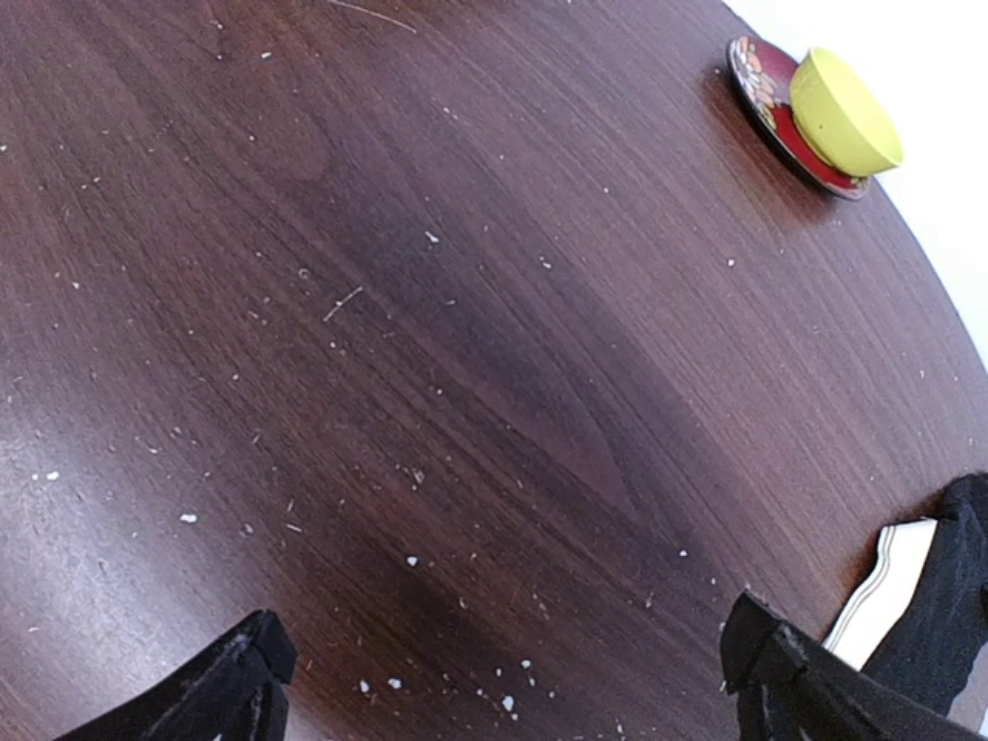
**Question:** Would the horizontal pixel coordinate of the centre be larger than that of the red flowered plate at [763, 70]?
**Answer:** no

**Question:** With the camera held level facing south, which way from centre lies the black fabric at [900, 664], west or east?
**Answer:** west

**Question:** Sharing only one half of the picture, left or right, which half would mostly show the red flowered plate at [763, 70]?
**Answer:** right

